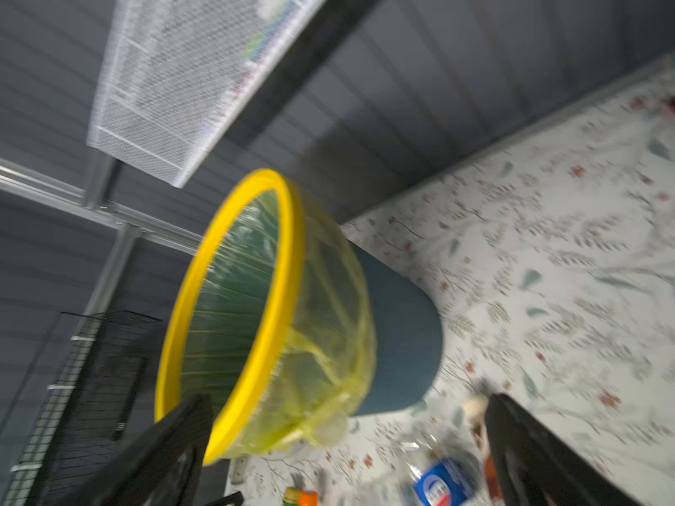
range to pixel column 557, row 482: 63 mm
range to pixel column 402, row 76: 390 mm
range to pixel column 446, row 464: 323 mm
